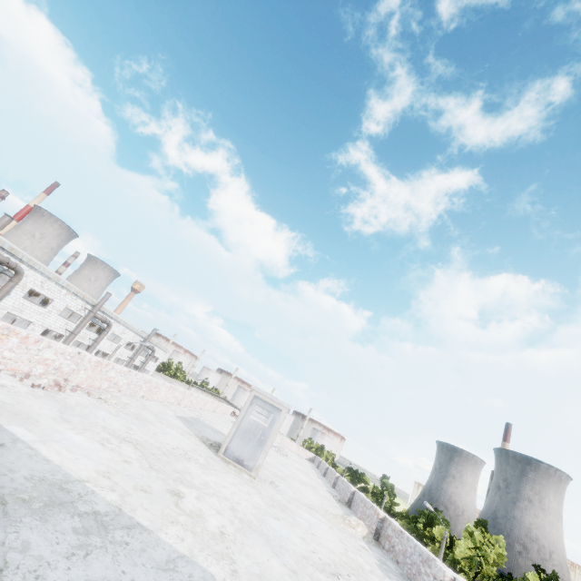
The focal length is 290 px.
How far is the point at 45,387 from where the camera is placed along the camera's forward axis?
6.01 m

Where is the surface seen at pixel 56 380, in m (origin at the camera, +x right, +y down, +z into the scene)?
(-5.58, 2.16, 6.93)

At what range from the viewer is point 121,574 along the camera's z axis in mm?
2527

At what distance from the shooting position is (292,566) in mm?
4523

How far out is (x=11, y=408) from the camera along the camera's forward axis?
4426mm

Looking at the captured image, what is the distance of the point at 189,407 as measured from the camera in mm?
17500

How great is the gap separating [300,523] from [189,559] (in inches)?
187

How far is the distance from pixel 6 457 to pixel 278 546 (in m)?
4.23

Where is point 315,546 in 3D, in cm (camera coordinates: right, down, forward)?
(51, 525, 594)

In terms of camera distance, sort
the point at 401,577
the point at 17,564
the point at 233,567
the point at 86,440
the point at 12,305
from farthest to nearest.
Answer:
the point at 12,305 → the point at 401,577 → the point at 86,440 → the point at 233,567 → the point at 17,564

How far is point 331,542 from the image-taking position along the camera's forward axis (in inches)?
271

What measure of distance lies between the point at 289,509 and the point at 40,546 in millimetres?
6685

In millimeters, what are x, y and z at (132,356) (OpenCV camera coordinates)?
(-24297, 10153, 44812)

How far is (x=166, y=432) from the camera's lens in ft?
27.3

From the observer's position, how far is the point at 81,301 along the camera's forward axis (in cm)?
3141

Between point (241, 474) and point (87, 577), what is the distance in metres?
6.81

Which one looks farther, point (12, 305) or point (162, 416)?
point (12, 305)

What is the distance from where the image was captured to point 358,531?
30.1ft

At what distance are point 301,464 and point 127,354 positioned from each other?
33.1 meters

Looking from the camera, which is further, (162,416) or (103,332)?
(103,332)

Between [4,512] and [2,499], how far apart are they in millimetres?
184

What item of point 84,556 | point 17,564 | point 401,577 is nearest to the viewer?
point 17,564

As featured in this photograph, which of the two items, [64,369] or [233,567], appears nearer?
[233,567]
